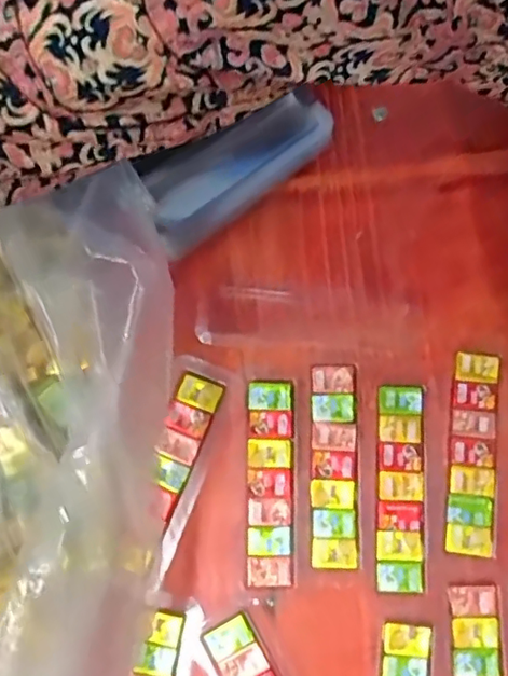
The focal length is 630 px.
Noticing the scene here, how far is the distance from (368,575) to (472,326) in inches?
6.52

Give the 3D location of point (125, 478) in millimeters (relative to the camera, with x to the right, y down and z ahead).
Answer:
(-75, 82, 368)

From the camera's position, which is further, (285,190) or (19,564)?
(285,190)

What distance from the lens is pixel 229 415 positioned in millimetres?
380

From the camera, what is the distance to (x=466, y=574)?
0.354 meters

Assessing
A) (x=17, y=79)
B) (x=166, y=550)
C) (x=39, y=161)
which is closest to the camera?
(x=17, y=79)

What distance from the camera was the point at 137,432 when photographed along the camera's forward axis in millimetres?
376

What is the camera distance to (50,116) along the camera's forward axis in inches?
9.76

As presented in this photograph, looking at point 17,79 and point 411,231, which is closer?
point 17,79

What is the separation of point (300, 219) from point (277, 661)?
269 mm

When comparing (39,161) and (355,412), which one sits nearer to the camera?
(39,161)

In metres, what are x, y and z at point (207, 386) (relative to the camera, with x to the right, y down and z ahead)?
(-0.028, 0.030, 0.384)

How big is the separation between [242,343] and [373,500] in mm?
124

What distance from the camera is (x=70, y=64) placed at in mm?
234

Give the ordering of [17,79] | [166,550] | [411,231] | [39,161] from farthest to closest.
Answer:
1. [411,231]
2. [166,550]
3. [39,161]
4. [17,79]

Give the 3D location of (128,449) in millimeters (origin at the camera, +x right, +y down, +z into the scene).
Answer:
(-73, 66, 372)

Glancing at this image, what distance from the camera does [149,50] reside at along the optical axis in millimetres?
228

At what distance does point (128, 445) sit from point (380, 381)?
156 mm

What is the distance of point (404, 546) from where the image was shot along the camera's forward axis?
0.358m

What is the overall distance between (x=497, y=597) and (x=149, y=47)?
1.080ft

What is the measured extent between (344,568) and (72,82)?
0.282m

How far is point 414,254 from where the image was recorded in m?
0.406

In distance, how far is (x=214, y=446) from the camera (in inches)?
14.83
